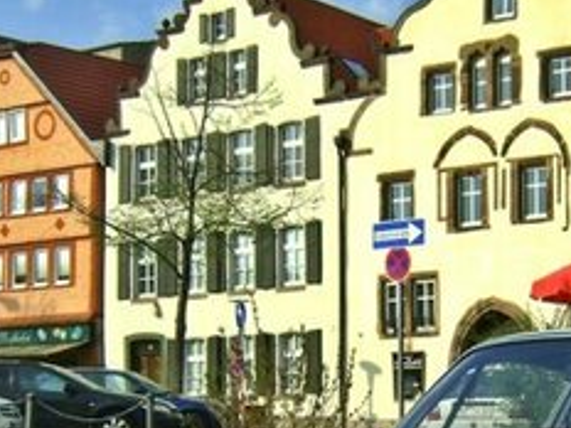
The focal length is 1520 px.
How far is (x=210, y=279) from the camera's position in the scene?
160 ft

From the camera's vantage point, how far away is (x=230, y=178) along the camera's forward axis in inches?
1761

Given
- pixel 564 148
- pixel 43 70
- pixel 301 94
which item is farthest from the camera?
pixel 43 70

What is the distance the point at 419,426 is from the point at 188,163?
4050 cm

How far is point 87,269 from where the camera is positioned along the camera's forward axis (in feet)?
173

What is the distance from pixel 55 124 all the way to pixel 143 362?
9.96 metres

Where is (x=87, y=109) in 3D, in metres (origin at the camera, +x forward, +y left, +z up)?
(55.57, 6.98, 3.68)

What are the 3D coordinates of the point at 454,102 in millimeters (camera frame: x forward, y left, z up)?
(43228, -4776, 3181)

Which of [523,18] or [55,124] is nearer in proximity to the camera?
[523,18]

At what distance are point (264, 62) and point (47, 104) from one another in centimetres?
1034

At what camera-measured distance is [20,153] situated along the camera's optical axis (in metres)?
56.0

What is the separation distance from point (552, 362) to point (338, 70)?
42020 mm

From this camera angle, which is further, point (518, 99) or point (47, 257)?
point (47, 257)

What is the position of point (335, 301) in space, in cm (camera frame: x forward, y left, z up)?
(4481, -148, -256)

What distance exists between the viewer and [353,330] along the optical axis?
43822 mm

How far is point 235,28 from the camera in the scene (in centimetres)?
4992

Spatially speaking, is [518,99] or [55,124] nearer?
[518,99]

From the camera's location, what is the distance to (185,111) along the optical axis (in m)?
49.8

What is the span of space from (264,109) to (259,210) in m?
4.41

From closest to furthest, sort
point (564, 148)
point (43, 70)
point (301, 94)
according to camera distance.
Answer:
point (564, 148)
point (301, 94)
point (43, 70)

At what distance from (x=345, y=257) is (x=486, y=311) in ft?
17.6

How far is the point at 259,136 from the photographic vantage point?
48.0 metres

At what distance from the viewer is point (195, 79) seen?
50230 mm
